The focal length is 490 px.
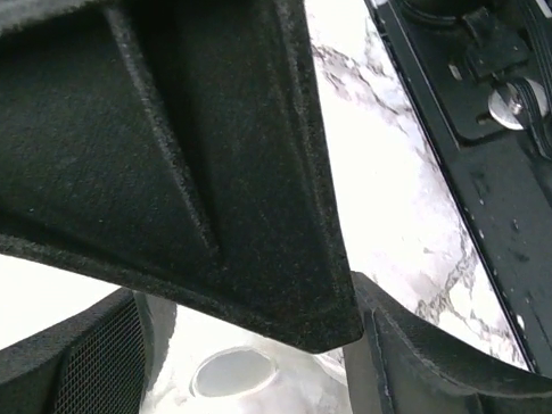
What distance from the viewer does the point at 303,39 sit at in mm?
70

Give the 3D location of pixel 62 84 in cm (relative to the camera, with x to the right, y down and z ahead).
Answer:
(-3.0, -1.7, 7.0)

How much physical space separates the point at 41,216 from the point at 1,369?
0.025 meters

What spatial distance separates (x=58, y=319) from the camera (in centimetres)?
31.3

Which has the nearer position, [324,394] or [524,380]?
[524,380]

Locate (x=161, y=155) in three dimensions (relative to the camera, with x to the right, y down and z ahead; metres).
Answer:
(-0.018, -0.008, 0.077)

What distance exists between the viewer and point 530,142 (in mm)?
267

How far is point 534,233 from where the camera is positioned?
254 mm

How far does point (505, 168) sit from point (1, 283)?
32.7 centimetres

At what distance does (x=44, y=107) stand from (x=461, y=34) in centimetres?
27.6

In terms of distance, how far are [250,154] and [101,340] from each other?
4.8cm

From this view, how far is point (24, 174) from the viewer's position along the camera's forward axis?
7.5cm

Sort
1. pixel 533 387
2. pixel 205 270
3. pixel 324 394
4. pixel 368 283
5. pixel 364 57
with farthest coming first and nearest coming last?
1. pixel 364 57
2. pixel 324 394
3. pixel 368 283
4. pixel 205 270
5. pixel 533 387

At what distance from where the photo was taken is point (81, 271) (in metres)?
0.080

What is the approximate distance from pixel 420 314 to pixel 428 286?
0.016 meters

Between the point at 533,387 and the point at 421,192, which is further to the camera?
the point at 421,192

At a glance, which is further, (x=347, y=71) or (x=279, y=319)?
(x=347, y=71)

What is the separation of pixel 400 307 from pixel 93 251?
0.068 meters

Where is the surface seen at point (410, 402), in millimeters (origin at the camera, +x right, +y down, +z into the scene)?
(21, 31, 77)

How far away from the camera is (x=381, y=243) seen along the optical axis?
273 millimetres

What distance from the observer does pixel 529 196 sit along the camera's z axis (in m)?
0.260

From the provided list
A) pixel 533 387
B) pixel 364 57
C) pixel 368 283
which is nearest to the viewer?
pixel 533 387

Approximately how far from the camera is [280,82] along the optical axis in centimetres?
7.6
